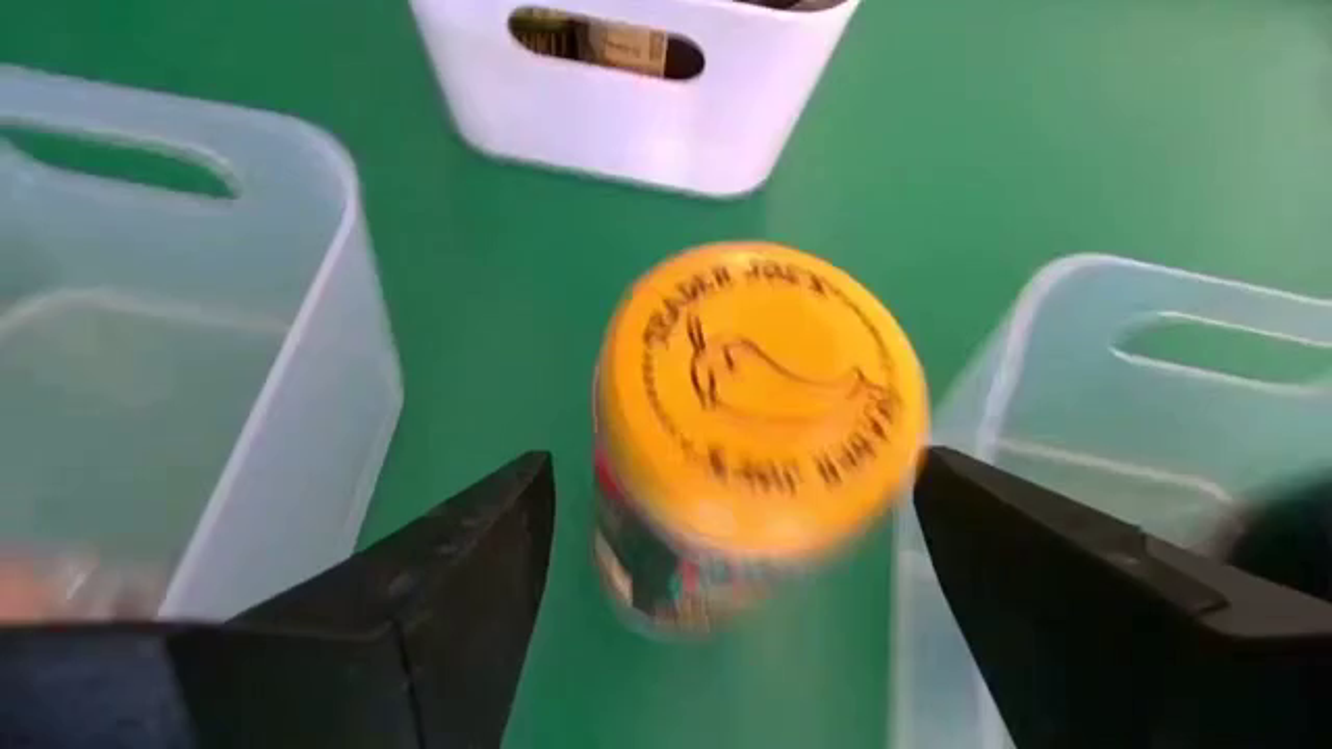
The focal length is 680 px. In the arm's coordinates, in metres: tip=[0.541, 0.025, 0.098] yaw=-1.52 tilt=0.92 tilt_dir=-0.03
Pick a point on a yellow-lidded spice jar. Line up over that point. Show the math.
Yellow-lidded spice jar: at (760, 425)
Spot straight below the gripper: (728, 487)
Error right in the image ≈ 0.001 m
Error up in the image ≈ 0.001 m
Image right, in the arm's axes = (cos(yaw), sin(yaw)) = (cos(-1.52), sin(-1.52)) = (0.051, -0.999)
Image up, in the arm's axes = (-sin(yaw), cos(yaw)) = (0.999, 0.051)
Move = error right × image right + error up × image up = 0.001 × (0.051, -0.999) + 0.001 × (0.999, 0.051) = (0.001, -0.001) m
Target = tip + move = (0.541, 0.025) + (0.001, -0.001) = (0.542, 0.024) m
Distance to move = √(0.001² + (-0.001)²) = 0.001 m
Lined up before moving (within 0.02 m)? 0.001 < 0.02, so yes
